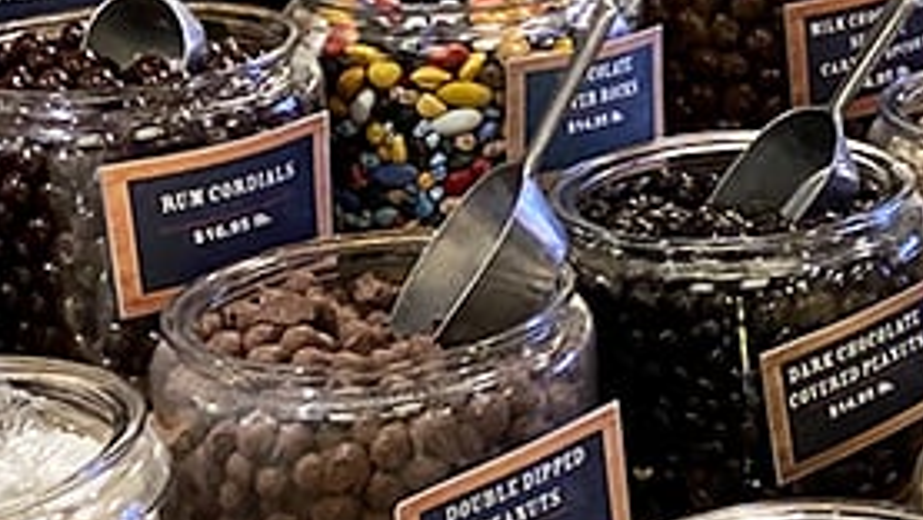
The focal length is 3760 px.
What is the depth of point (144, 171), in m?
1.81
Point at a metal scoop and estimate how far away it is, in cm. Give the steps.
Pixel: (501, 228)
Endpoints: (441, 341), (614, 11)
Apparent size = sqrt((614 - 441)^2 + (341 - 11)^2) = 373 px
True size ≈ 17.1 cm
Distance from the camera = focal length * true size / apparent size = 3760 * 17.1 / 373 = 172.4 cm
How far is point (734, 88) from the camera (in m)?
2.04
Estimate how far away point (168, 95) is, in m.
1.84
